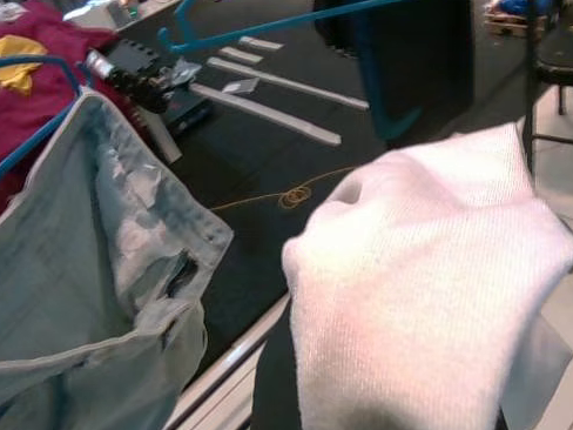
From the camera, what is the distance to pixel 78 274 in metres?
0.391

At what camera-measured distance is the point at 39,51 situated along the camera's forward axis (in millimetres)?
1351

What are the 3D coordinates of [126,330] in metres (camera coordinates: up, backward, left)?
(-0.101, -0.440, 0.139)

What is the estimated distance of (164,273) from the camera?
16.27 inches

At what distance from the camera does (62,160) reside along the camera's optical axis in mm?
376

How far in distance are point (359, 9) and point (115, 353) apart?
0.379 m

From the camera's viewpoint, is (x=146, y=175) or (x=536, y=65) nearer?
(x=146, y=175)

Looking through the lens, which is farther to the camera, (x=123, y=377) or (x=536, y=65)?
(x=536, y=65)

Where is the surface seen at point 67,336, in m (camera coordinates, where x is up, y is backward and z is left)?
(-0.090, -0.377, 0.162)

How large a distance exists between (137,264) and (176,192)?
0.228 ft

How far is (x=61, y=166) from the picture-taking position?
374 millimetres

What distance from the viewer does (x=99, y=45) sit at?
56.39 inches

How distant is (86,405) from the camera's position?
36.0 cm

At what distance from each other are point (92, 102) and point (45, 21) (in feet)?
4.461

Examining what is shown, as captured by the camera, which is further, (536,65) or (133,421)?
(536,65)

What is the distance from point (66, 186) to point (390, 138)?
0.360m

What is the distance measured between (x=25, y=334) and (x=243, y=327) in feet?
2.513

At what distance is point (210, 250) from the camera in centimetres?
40.7

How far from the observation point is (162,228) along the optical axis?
41.4cm

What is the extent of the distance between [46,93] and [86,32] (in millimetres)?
274

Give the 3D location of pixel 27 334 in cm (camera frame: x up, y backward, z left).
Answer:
(-8.0, -34.4, 17.4)
